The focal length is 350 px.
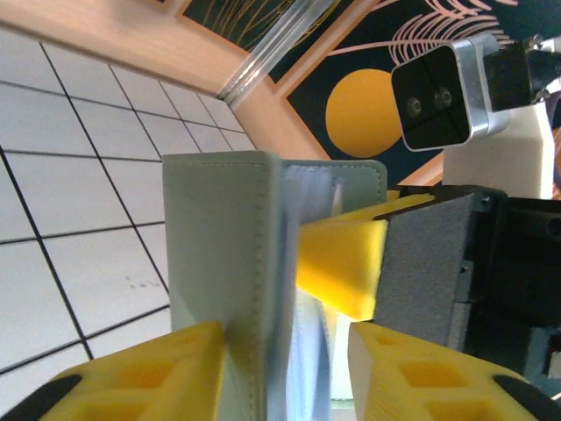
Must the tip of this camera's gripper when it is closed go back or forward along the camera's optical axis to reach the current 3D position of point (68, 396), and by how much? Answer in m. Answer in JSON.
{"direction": "back", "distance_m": 0.036}

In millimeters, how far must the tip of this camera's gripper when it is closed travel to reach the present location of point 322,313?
40

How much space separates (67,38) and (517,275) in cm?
62.8

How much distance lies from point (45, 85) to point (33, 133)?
0.303ft

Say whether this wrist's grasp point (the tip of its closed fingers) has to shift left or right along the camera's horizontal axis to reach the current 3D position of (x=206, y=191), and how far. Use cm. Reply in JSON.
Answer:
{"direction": "left", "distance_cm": 2.2}

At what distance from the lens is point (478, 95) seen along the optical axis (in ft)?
0.46

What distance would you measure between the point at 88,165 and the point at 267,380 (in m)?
0.39

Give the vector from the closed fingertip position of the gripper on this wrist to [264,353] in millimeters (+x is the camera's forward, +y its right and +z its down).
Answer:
(-10, -5, 0)

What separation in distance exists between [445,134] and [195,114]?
1.891 feet

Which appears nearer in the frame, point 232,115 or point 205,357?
point 205,357

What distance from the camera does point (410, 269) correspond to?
0.373 ft

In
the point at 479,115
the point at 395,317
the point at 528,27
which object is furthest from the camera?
the point at 528,27

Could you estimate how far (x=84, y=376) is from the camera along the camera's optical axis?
64 millimetres

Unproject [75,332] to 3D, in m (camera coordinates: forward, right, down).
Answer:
(0.282, -0.167, 0.099)

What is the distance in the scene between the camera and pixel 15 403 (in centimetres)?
23.1

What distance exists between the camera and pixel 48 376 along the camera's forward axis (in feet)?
0.83

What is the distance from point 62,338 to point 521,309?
307 mm

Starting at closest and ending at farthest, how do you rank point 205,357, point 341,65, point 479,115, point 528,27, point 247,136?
point 205,357 → point 479,115 → point 528,27 → point 341,65 → point 247,136

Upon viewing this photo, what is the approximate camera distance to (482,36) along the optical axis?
136mm

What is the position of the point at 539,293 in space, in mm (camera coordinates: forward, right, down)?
(117, 89, 28)

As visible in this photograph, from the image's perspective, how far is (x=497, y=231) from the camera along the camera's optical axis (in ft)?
0.42

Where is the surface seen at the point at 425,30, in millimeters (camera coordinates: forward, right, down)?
(645, 275, -342)

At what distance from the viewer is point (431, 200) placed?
0.401 feet

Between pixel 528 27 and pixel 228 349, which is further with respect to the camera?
pixel 528 27

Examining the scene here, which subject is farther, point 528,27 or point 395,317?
point 528,27

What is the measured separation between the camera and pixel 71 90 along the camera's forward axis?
0.45 meters

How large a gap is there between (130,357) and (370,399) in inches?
2.05
